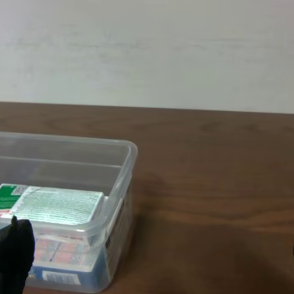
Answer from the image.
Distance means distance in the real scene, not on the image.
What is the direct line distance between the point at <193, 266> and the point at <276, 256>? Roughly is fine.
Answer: The distance is about 4 in.
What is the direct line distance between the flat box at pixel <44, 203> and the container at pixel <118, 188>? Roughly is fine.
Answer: The distance is about 4 in.
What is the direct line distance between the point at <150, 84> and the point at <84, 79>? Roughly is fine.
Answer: The distance is about 6 in.
